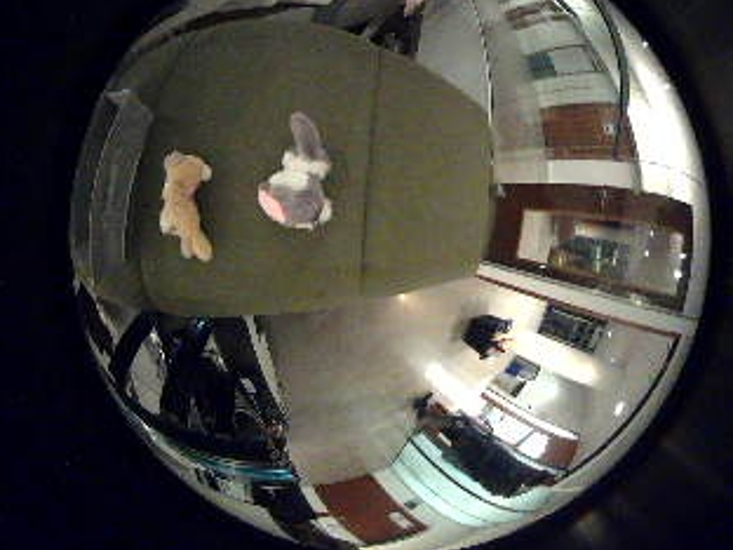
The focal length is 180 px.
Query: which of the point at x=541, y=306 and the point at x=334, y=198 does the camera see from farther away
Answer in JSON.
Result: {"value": "point at x=541, y=306"}
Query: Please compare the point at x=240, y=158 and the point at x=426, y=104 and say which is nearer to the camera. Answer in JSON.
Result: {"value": "point at x=240, y=158"}
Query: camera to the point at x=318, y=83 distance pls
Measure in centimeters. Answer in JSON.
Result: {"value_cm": 22.5}
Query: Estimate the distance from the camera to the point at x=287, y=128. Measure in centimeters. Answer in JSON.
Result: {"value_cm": 25.1}
